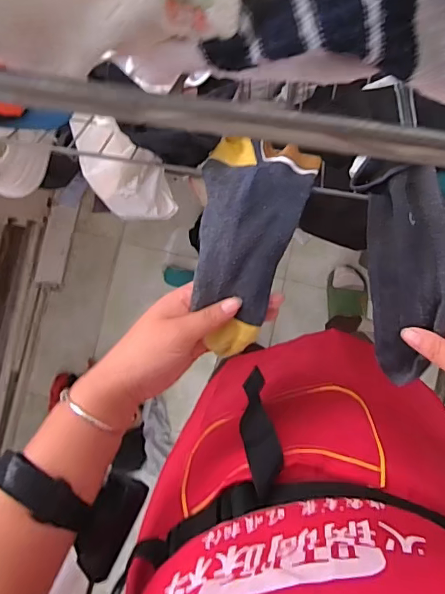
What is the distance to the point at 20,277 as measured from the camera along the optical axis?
1.431 metres

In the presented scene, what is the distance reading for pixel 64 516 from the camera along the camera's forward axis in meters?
0.396

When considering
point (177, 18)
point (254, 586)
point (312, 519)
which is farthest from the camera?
point (312, 519)

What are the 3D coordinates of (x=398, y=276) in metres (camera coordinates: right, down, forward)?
(0.150, -0.021, 0.387)

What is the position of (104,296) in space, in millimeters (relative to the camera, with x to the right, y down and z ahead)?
(-359, -27, 1547)

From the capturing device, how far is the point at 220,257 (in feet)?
1.378

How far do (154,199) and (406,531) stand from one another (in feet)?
1.661

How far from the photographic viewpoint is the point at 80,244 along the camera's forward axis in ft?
4.820

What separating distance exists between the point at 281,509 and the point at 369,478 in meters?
0.088

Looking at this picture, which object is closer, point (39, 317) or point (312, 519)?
point (312, 519)

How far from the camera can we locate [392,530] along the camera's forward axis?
0.353 metres

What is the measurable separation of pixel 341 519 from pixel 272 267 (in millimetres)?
195

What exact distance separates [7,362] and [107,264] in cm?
38.4

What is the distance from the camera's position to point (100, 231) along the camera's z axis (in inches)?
57.83

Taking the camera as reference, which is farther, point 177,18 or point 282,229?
point 282,229

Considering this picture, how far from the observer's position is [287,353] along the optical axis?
2.559 ft

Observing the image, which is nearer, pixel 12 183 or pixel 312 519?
pixel 312 519

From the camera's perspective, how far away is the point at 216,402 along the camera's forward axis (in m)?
0.700

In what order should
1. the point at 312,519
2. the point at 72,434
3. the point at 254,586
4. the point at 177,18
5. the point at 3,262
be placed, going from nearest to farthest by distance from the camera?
the point at 177,18, the point at 254,586, the point at 312,519, the point at 72,434, the point at 3,262

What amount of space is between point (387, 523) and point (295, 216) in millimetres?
240

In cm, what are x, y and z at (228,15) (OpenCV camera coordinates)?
(0.1, -6.4, 9.6)

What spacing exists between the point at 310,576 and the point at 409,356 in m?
0.200

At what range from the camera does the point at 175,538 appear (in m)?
0.440
